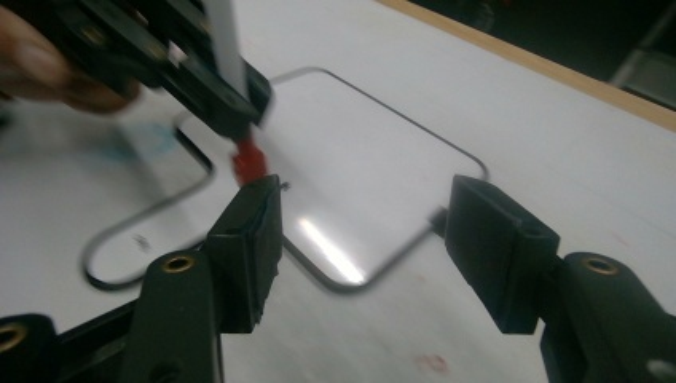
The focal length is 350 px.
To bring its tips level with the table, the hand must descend 8.6 centimetres.
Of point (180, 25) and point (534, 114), point (180, 25) is higher.
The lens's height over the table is 17.1 centimetres.
